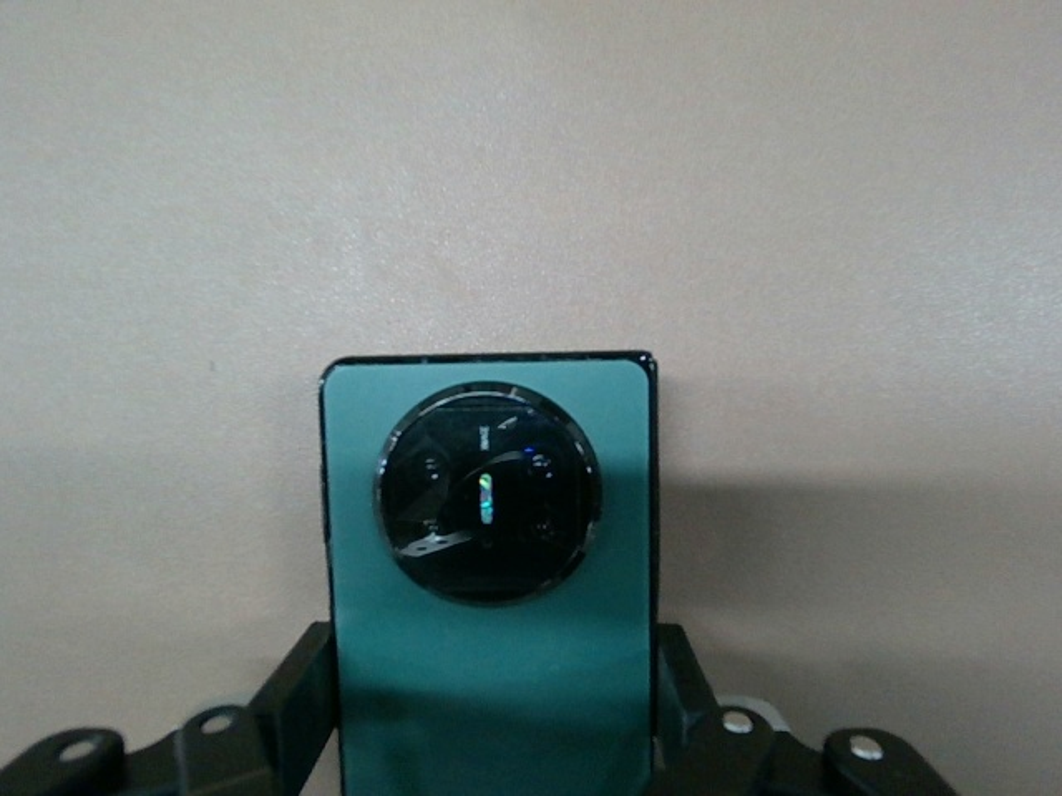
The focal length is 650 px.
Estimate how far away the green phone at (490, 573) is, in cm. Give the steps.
Physical span ≈ 6.6 cm
Endpoints: (331, 573), (656, 573)
Span in the image = 656 - 331 = 325 px
Distance = focal length * physical span / span in the image = 650 * 6.6 / 325 = 13.2 cm
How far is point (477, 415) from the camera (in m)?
0.126
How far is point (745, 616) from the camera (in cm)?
16.2
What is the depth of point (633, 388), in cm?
12.9
